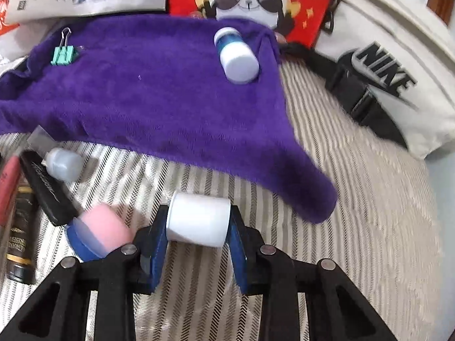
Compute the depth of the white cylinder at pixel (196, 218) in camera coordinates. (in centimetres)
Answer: 9.6 centimetres
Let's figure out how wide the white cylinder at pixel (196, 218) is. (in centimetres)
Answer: 3.0 centimetres
